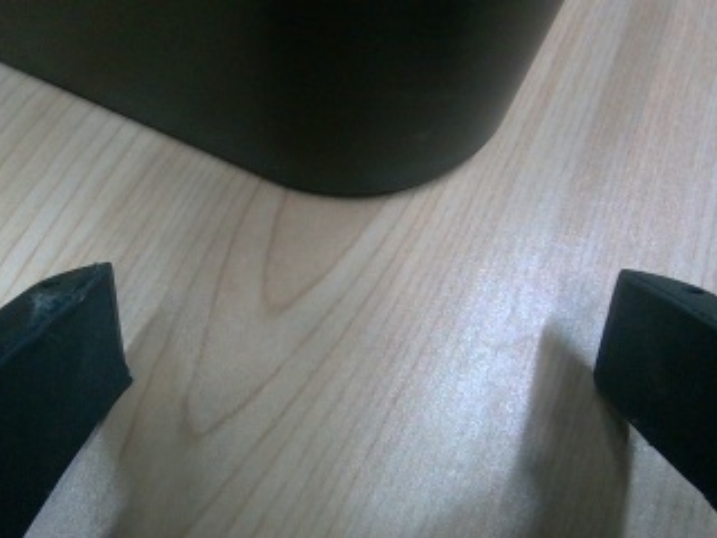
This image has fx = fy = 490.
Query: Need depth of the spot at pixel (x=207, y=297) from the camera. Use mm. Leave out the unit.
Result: 98
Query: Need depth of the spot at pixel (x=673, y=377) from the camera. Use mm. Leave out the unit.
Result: 74
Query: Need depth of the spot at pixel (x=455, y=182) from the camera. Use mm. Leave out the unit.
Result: 116
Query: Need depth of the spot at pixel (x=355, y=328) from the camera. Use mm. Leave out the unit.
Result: 99
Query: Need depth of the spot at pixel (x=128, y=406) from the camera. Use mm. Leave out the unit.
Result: 88
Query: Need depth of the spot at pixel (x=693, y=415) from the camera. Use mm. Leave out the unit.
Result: 72
